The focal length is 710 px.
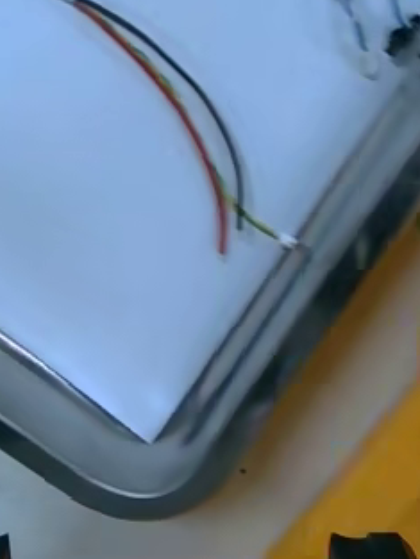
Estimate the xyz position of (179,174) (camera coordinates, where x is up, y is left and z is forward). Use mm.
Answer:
(36, 10, 238)

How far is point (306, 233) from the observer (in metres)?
0.233

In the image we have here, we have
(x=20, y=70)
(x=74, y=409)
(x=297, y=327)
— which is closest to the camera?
(x=297, y=327)

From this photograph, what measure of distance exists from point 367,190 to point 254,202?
40 mm

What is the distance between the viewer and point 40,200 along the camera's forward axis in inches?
9.82

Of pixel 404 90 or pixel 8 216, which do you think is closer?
pixel 404 90

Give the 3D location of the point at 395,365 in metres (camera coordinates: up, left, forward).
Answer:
(-0.028, -0.062, 0.244)

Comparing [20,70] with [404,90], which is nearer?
[404,90]

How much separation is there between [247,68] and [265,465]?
14.0 cm

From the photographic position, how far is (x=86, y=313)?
25.8 centimetres

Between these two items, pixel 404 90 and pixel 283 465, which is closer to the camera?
pixel 404 90

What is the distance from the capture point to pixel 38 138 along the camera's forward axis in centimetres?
24.4

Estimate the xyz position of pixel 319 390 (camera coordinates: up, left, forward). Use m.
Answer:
(-0.038, -0.038, 0.252)

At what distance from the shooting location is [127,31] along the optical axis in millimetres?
228

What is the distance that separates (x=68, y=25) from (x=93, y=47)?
0.038 feet

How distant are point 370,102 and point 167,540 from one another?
0.178m

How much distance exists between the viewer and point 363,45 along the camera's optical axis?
8.53 inches

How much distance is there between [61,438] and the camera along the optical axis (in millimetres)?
248

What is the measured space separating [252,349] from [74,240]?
74mm

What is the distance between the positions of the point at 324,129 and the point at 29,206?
4.22 inches

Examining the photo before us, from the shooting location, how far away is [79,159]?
243mm

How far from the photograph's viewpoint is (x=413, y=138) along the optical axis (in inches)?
7.83

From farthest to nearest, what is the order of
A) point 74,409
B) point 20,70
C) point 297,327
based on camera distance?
point 74,409, point 20,70, point 297,327
